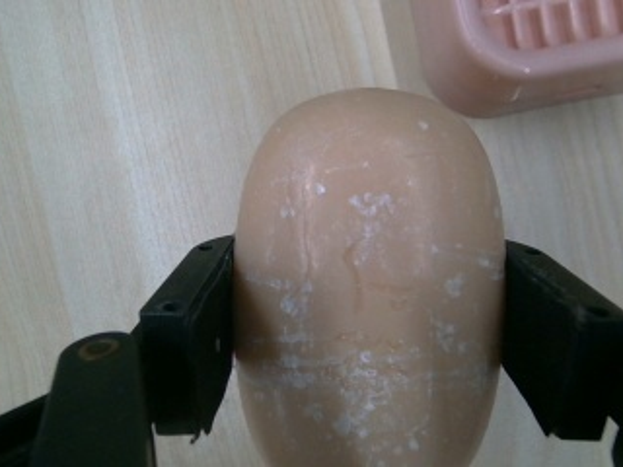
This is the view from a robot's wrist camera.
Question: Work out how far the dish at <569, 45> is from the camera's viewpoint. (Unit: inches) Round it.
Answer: 4 in

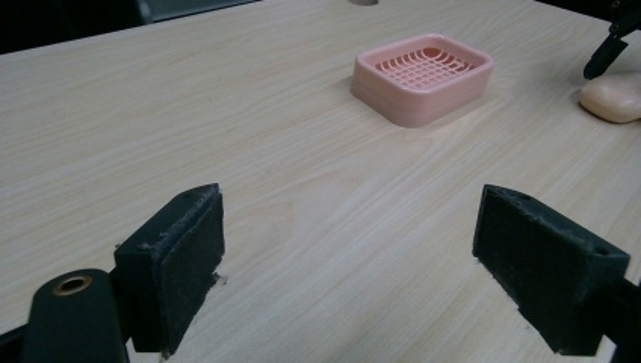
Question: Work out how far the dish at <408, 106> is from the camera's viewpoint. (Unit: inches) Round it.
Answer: 11 in

